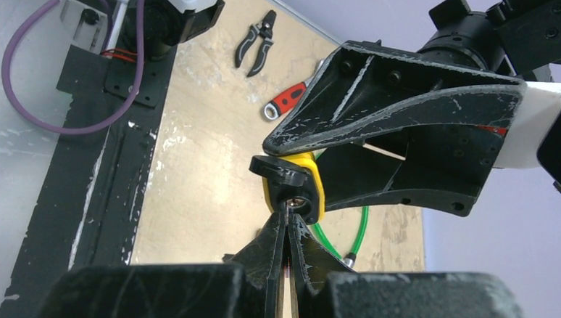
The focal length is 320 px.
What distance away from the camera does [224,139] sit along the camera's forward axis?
52.5 centimetres

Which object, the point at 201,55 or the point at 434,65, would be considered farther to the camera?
the point at 201,55

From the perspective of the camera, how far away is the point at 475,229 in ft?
2.47

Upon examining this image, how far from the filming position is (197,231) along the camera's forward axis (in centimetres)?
46.2

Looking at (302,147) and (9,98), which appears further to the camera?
(9,98)

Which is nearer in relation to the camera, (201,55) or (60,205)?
(60,205)

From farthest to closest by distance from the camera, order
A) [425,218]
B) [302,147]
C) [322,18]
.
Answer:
[425,218] > [322,18] > [302,147]

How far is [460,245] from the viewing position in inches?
30.29

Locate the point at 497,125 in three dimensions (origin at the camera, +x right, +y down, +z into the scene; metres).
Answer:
(0.107, -0.016, 0.151)

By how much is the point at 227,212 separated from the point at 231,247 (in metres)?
0.05

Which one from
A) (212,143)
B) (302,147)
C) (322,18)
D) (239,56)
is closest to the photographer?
(302,147)

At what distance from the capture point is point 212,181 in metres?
0.49

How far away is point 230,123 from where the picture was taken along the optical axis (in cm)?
54.0

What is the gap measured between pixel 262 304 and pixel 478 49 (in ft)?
0.76

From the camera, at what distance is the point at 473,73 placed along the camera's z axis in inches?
5.95

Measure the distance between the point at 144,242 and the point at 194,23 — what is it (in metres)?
0.28

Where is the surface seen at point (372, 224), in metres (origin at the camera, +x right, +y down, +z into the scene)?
(0.208, 0.149, 0.703)

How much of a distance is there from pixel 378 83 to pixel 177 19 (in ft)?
0.93

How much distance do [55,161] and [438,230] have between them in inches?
33.22

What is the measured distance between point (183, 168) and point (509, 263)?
0.72 metres

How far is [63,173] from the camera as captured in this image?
37.5 cm

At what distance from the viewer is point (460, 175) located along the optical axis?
0.630 feet

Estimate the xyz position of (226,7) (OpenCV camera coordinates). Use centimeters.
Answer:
(-10.0, -28.0, 59.2)
